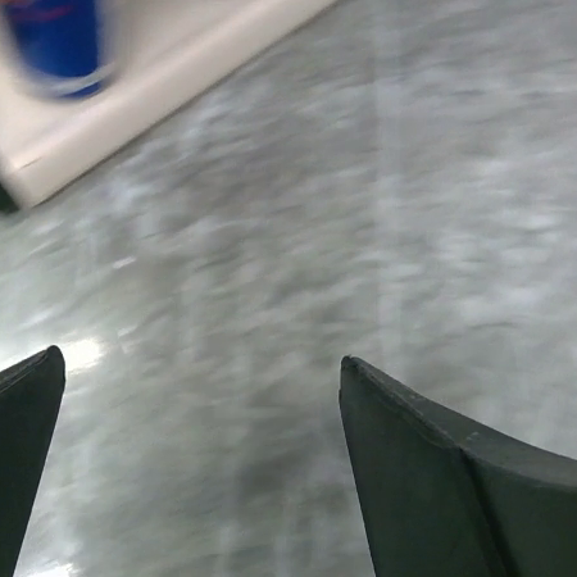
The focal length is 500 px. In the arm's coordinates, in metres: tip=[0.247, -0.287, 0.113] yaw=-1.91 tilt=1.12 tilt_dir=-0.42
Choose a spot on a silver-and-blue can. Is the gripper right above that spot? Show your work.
Silver-and-blue can: at (60, 32)
Spot straight below the gripper: (178, 387)
Error right in the image ≈ -0.055 m
Error up in the image ≈ 0.133 m
Image right, in the arm's axes = (cos(yaw), sin(yaw)) = (cos(-1.91), sin(-1.91)) = (-0.333, -0.943)
Image up, in the arm's axes = (-sin(yaw), cos(yaw)) = (0.943, -0.333)
Move = error right × image right + error up × image up = -0.055 × (-0.333, -0.943) + 0.133 × (0.943, -0.333) = (0.144, 0.008) m
New position = tip + move = (0.247, -0.287) + (0.144, 0.008) = (0.391, -0.279) m
Length of the move = √(0.144² + 0.008²) = 0.144 m
Lined up (within 0.02 m)? 0.144 ≥ 0.02, so no
